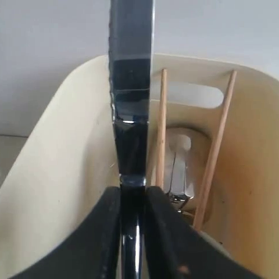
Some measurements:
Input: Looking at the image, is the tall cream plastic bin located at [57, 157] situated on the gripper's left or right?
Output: Going by the photo, left.
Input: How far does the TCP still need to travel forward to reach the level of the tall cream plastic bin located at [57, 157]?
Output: Something like 10.1 centimetres.
